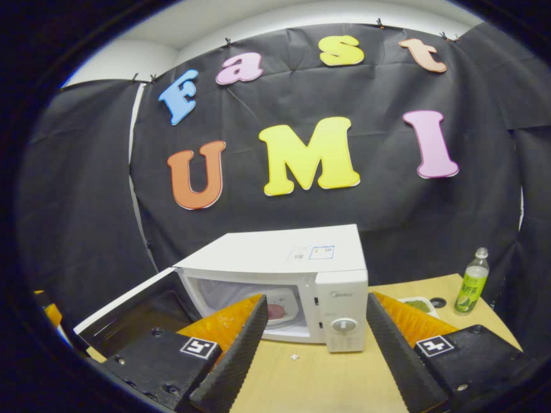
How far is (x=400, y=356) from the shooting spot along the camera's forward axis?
54 millimetres

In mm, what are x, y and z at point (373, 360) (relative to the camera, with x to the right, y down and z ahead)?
(187, 364, 261)

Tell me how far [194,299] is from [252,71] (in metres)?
0.996

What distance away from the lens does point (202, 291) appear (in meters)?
0.448

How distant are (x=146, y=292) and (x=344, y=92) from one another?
945mm

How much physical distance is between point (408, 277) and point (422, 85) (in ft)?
3.057

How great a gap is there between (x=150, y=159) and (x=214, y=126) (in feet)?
1.511

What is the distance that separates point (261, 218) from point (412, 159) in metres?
0.635

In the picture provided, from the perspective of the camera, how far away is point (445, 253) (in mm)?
564

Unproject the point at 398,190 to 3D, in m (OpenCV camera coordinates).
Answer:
(0.434, -0.071, 0.619)

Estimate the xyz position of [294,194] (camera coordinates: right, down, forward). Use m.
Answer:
(0.069, -0.051, 0.748)

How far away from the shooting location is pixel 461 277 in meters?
0.420

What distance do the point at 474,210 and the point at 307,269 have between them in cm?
74.4

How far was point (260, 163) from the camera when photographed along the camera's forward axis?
0.766 metres

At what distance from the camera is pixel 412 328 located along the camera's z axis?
0.226 ft

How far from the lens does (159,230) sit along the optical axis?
0.975m

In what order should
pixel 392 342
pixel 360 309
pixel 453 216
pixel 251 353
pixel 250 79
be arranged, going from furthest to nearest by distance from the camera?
1. pixel 250 79
2. pixel 453 216
3. pixel 360 309
4. pixel 251 353
5. pixel 392 342

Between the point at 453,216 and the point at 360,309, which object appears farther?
the point at 453,216

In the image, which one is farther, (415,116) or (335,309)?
(415,116)

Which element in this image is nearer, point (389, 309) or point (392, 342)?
point (392, 342)

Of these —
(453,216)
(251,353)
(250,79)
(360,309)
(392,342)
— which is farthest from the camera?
(250,79)

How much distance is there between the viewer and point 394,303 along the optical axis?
0.101 m

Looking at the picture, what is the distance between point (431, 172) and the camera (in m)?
0.558
